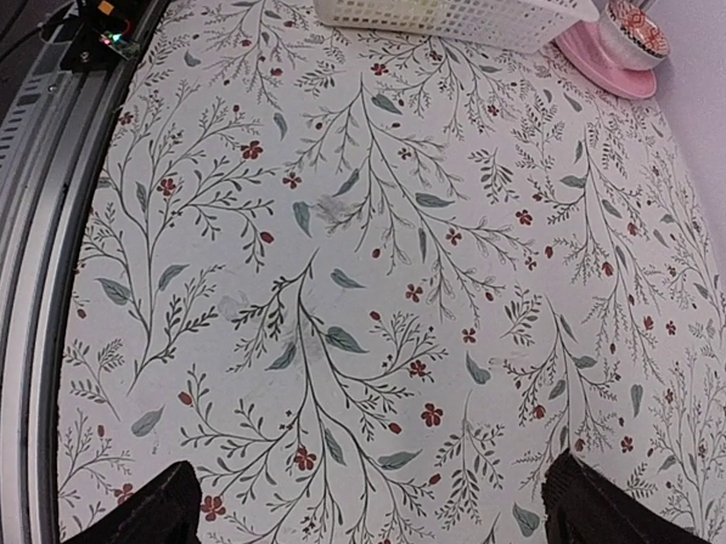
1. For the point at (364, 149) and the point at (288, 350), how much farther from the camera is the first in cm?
6.9
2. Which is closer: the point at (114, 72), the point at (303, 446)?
point at (303, 446)
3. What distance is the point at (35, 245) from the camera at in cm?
26.7
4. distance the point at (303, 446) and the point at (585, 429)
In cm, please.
23.5
